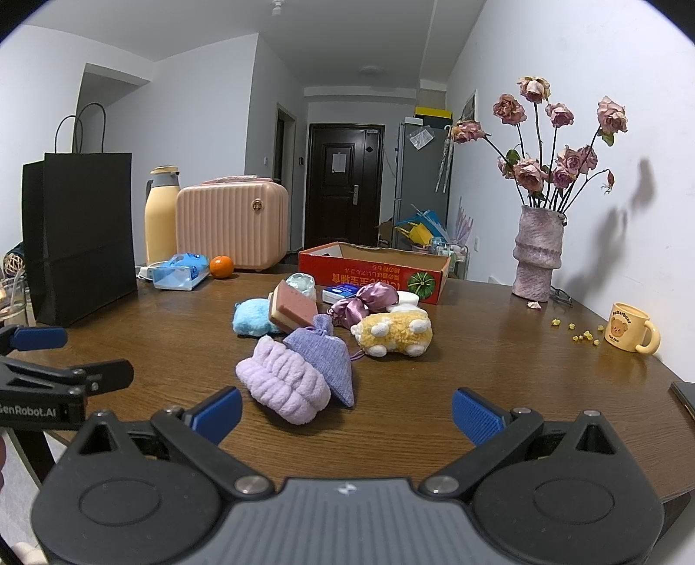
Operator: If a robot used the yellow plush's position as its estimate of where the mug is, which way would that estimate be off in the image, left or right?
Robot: Left.
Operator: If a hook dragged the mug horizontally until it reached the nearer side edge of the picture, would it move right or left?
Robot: Right.
